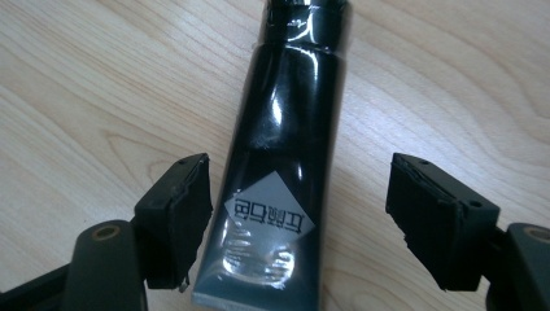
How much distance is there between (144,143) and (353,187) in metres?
0.11

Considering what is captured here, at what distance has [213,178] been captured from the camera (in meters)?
0.14

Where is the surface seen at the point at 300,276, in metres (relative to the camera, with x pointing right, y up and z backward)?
(0.009, -0.043, -0.099)

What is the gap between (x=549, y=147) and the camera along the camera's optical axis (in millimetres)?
132

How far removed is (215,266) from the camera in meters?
0.10

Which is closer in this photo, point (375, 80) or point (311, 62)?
point (311, 62)

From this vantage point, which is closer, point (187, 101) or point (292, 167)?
point (292, 167)

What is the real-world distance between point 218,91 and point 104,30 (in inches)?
2.79

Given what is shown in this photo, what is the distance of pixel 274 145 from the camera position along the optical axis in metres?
0.10

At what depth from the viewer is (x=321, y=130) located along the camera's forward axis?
10.3 centimetres

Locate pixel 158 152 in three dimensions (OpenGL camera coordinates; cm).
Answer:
(-5.9, 0.1, -14.5)

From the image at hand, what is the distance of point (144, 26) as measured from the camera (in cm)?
14.7

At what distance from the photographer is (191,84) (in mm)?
145

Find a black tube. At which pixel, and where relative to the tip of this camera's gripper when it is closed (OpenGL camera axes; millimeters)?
(276,170), offset (-8, 1, 11)

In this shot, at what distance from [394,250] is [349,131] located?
0.202 feet

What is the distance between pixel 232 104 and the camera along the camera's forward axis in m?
0.14

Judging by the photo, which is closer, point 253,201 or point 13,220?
point 253,201

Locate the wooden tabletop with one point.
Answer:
(97, 78)
